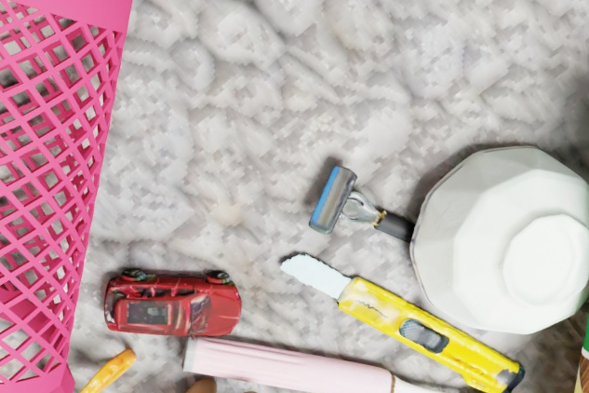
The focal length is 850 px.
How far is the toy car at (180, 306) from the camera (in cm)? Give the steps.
Opposite edges: (103, 301), (241, 305)
True size ~ 9.1 cm
Size in pixels = sqrt((241 - 103)**2 + (305 - 301)**2) = 138 px
Distance from the camera = focal length * true size / size in pixels = 850 * 9.1 / 138 = 56.1 cm
